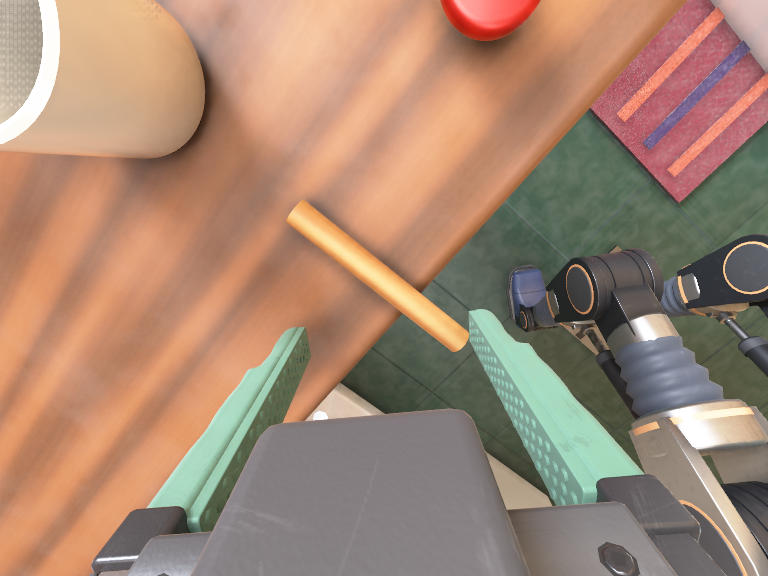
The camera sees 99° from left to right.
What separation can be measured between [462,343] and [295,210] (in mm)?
107

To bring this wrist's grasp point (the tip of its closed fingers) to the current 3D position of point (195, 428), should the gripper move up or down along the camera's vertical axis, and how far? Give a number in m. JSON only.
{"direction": "down", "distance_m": 0.067}

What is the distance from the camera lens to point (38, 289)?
18.3cm

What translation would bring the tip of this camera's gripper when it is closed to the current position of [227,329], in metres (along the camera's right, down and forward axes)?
(-0.092, 0.001, 0.022)

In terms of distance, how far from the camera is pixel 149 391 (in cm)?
20.3

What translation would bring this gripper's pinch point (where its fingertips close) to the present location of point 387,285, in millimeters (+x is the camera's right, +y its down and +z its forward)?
(0, -24, -2)

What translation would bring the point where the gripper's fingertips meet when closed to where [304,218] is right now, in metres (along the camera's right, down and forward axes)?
(-0.039, -0.056, -0.012)

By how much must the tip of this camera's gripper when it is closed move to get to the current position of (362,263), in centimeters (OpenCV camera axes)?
(-1.3, -3.5, -0.5)

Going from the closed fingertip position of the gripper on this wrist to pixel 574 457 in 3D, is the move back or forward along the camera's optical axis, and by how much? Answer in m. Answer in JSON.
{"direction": "back", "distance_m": 0.091}

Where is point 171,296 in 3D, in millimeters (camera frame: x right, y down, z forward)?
(-118, 5, 183)

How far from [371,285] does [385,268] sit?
0.011 meters

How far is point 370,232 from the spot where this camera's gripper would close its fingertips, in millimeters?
53

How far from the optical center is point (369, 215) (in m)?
0.168

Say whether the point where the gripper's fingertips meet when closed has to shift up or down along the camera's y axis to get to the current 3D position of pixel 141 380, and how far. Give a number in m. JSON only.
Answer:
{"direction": "down", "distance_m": 0.033}

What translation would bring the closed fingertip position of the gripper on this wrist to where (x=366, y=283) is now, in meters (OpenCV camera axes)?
(-0.011, -0.025, 0.001)

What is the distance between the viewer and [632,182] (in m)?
0.913

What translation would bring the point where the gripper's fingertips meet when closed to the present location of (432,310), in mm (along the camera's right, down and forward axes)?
(23, -11, 4)

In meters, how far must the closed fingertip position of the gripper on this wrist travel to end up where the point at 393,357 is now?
0.952

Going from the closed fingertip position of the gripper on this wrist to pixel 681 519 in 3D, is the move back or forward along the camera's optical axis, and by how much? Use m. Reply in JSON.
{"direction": "back", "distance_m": 0.108}
